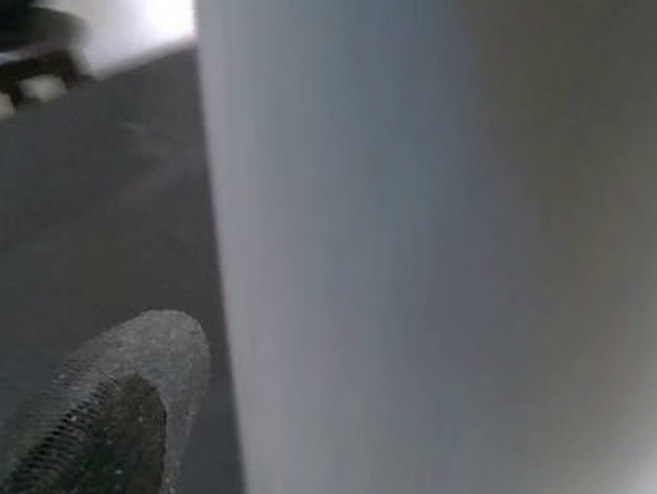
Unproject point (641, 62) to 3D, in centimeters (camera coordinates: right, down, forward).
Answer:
(2.1, -1.2, 4.3)

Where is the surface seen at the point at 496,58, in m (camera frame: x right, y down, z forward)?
(0.012, -0.013, 0.046)

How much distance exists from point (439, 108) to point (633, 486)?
37 mm

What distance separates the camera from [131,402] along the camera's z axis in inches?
2.95

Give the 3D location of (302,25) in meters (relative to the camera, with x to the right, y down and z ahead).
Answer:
(-0.003, -0.024, 0.071)

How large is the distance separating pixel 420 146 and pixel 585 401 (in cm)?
2.5

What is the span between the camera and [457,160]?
0.05 meters

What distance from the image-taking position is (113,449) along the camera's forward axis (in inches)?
2.88

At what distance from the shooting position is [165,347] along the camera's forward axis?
0.275 ft

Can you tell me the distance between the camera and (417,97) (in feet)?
0.17

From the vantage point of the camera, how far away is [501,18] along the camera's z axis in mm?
45

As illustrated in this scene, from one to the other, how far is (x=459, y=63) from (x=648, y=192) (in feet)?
0.05

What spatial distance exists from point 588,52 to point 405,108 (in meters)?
0.01

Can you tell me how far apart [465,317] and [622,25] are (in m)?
0.03

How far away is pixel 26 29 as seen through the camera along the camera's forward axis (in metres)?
0.82

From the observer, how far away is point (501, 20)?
0.147 ft

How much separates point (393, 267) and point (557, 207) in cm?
1.6

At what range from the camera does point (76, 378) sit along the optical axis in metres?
0.07
